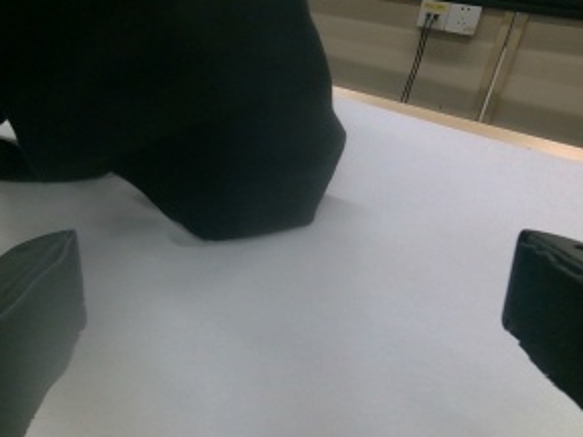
Find out if the spot at column 415, row 332 is farther than 6 inches from the camera
(yes/no)
Answer: yes
depth from camera for the spot at column 272, row 191
Answer: 9.5 inches or so.
What's the straight distance from the spot at column 383, row 296 over to the spot at column 171, row 7?
Answer: Around 6.5 inches.
Ranking the spot at column 337, row 415 and the spot at column 126, row 276 by distance from the camera, which comes out farther?
Answer: The farther one is the spot at column 126, row 276.
What's farther from the viewpoint: the spot at column 171, row 7 or the spot at column 383, row 296?
Answer: The spot at column 383, row 296 is the more distant one.
What's the camera depth reading for the spot at column 420, row 310?
Answer: Roughly 8.5 inches.
